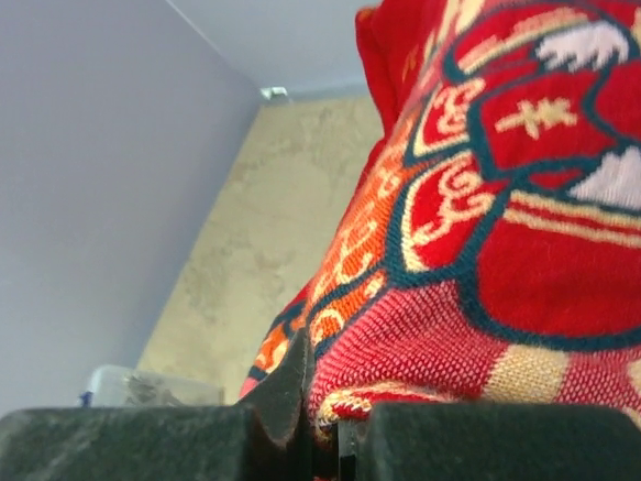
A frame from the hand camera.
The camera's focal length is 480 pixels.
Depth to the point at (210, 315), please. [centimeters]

60.9

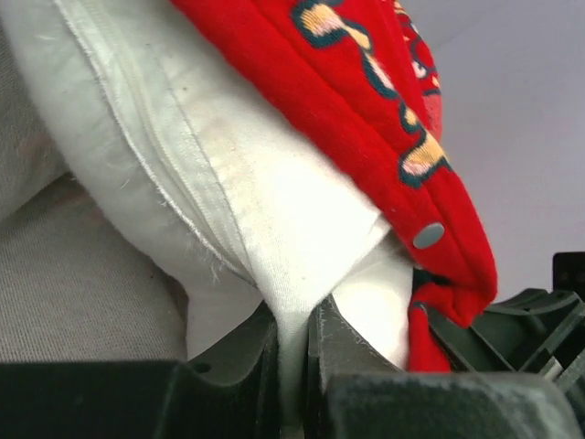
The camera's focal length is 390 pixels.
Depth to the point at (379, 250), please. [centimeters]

14.8

